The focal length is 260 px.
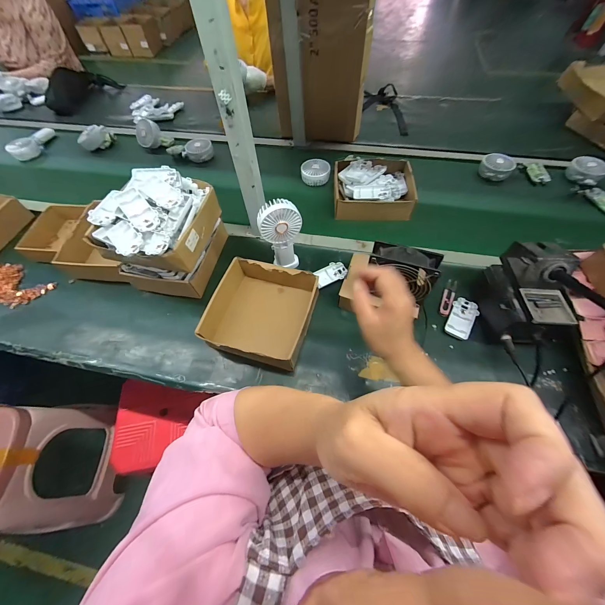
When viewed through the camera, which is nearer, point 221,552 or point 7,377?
point 221,552

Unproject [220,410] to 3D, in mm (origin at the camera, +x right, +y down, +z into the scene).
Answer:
(-93, 123, 294)

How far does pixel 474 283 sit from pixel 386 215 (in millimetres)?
298

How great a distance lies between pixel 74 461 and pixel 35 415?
39.5 cm

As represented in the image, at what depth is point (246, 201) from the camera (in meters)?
0.594

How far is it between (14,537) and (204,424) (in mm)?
1425

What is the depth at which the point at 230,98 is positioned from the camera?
43.0 cm

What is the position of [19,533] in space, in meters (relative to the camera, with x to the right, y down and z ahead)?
(-1.064, 0.866, 0.976)

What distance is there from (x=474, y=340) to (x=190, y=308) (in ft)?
2.036

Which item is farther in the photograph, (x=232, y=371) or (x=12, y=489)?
(x=12, y=489)

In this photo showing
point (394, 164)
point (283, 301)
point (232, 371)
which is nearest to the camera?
point (232, 371)

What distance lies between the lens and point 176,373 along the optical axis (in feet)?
1.754

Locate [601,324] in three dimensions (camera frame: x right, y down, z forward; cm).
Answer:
(59.6, 4.4, 51.8)

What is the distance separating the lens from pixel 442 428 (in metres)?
0.118

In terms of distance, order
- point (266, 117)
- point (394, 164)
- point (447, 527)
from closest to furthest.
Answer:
point (447, 527) < point (394, 164) < point (266, 117)

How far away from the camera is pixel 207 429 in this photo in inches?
11.06

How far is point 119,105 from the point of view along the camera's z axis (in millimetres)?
1309

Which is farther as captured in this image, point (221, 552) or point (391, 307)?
point (391, 307)

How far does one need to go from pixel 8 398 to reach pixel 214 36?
1564 mm

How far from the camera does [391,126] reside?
1.008m

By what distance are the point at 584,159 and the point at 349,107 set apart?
734 mm

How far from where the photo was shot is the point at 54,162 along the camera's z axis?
1001mm

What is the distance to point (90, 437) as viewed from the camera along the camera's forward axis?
1078 millimetres
